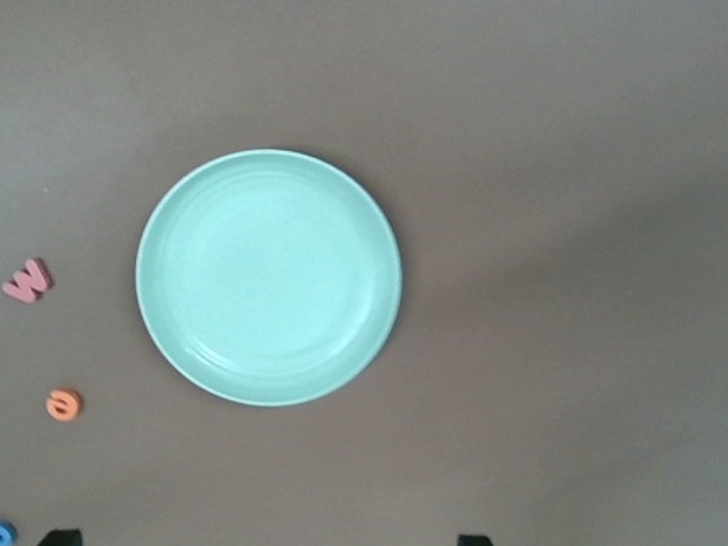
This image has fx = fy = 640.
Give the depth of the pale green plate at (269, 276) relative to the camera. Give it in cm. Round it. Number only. 50
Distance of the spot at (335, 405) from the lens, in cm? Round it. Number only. 53
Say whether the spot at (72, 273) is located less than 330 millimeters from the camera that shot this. No.
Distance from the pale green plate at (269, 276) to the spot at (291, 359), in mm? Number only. 71
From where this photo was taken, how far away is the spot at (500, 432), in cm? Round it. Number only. 55
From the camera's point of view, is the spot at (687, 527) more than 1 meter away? No.
